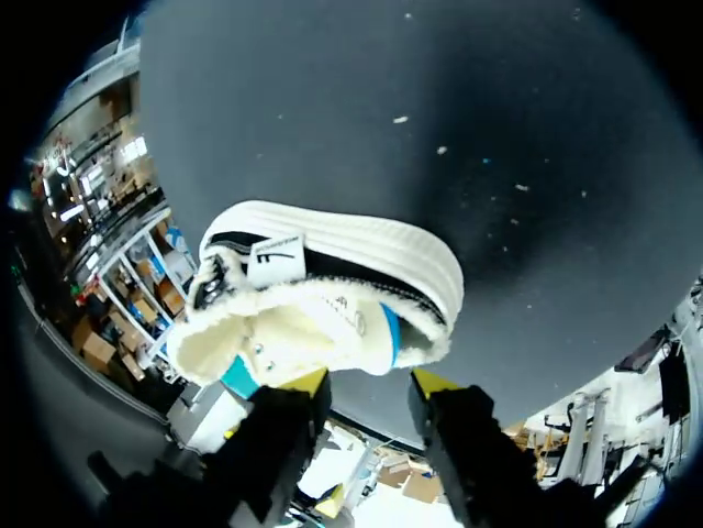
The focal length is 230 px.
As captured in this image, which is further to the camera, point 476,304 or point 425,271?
point 476,304

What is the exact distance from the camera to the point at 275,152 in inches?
5.06

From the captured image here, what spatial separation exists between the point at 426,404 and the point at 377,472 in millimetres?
1819

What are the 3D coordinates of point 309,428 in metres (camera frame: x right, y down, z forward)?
(-0.019, 0.050, 0.065)

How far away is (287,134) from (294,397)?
14.0 cm

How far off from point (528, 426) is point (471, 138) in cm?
296.4

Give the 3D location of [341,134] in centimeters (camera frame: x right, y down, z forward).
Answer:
(-1.3, -7.6, 10.2)

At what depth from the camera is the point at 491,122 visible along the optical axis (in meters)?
0.066

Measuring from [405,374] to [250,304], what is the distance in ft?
0.672

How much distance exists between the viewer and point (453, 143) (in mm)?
81

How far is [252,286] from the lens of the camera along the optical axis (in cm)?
11.2

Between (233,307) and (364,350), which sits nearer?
(233,307)

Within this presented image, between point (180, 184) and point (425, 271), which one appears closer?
point (425, 271)

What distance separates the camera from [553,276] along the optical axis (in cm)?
9.4

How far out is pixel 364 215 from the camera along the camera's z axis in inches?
5.21

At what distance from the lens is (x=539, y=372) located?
0.142 m

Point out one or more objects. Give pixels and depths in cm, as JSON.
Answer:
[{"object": "thick white sole", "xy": [330, 227], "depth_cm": 13.0}]

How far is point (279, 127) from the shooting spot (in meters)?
0.113
